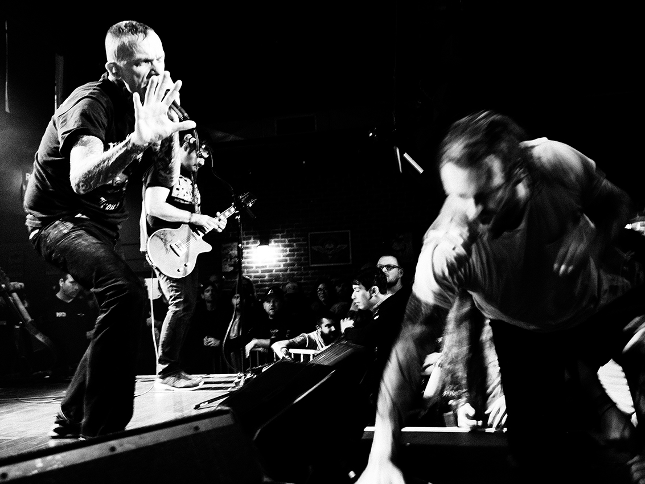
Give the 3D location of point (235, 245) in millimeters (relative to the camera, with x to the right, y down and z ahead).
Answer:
(-1512, 55, 8937)

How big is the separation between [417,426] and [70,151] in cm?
205

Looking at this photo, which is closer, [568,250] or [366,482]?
[366,482]

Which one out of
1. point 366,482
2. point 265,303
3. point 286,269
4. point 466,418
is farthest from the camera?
point 286,269

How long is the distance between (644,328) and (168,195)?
10.0 feet

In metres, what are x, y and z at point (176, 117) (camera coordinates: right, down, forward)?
(-0.70, -0.60, 2.45)

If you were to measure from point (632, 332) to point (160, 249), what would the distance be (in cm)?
298

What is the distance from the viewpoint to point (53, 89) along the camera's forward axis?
5856 mm

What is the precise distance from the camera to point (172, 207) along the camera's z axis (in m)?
3.64

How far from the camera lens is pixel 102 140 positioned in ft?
6.08

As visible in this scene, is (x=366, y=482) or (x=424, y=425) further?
(x=424, y=425)

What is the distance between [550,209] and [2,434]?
253 centimetres

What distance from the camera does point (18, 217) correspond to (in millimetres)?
6700

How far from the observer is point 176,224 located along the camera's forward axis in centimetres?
380

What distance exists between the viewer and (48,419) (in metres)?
2.71

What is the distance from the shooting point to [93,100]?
1.90 meters

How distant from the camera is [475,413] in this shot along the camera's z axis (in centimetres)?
255

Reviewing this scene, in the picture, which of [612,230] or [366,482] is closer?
[366,482]

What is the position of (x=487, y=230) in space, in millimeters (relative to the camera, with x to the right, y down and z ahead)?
(469, -32, 1491)

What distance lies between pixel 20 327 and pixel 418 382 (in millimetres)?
6528

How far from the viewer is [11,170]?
243 inches

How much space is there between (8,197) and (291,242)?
433cm

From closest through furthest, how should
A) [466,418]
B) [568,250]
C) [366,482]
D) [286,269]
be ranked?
1. [366,482]
2. [568,250]
3. [466,418]
4. [286,269]
